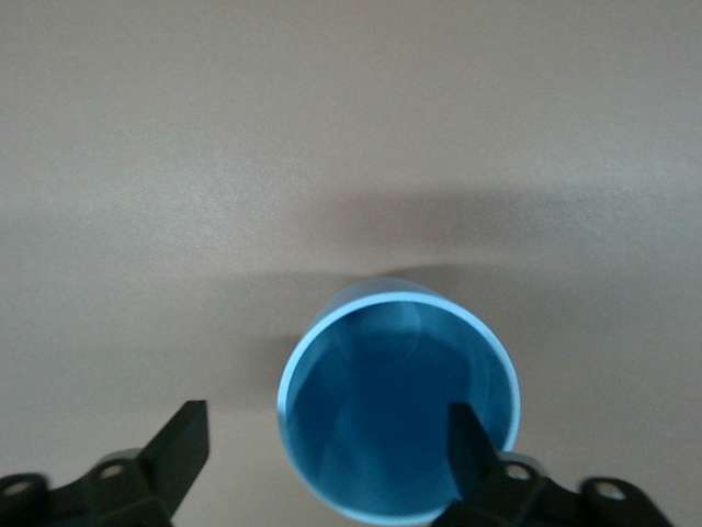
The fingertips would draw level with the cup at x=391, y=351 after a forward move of 66 millimetres.
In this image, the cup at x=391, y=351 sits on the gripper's right.
